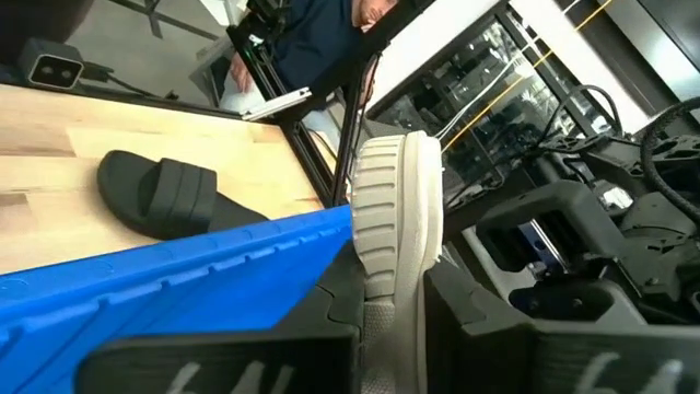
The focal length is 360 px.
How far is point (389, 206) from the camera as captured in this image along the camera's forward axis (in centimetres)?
9.2

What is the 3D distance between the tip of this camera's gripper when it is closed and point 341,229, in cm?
27.7

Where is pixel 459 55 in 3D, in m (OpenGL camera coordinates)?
(1.041, 1.442, -3.571)

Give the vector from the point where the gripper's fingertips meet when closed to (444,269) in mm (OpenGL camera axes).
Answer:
(10, 2, 25)

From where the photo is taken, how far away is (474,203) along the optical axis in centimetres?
58.2

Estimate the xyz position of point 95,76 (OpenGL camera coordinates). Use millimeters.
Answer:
(-328, 154, -443)

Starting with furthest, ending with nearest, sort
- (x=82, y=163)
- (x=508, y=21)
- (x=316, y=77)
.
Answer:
1. (x=508, y=21)
2. (x=316, y=77)
3. (x=82, y=163)

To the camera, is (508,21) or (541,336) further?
(508,21)

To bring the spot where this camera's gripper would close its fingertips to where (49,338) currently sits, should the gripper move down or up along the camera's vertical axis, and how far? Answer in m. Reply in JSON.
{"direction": "down", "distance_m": 0.045}

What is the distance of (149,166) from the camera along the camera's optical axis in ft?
1.442

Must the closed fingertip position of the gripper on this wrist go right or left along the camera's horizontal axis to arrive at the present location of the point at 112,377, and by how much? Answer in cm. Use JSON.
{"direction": "left", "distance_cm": 3.6}

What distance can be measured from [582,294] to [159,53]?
2.230 metres

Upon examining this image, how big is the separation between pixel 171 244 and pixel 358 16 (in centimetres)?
143.5

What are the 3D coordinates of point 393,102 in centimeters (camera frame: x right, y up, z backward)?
(38.8, 101.8, -376.8)

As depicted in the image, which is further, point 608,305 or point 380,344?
point 608,305

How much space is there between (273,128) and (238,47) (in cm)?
23.9

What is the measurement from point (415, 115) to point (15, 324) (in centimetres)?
378.5

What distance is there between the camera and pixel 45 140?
383 millimetres

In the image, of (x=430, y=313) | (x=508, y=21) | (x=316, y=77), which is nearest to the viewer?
(x=430, y=313)

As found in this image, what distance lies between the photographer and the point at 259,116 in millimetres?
713

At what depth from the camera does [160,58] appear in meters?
1.873

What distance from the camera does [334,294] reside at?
0.072 metres

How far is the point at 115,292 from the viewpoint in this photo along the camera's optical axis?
0.176 metres

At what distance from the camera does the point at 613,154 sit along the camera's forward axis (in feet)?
1.262

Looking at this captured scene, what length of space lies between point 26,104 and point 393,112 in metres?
3.585

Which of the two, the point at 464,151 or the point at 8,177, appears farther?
the point at 464,151

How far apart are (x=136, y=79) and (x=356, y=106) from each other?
1.459m
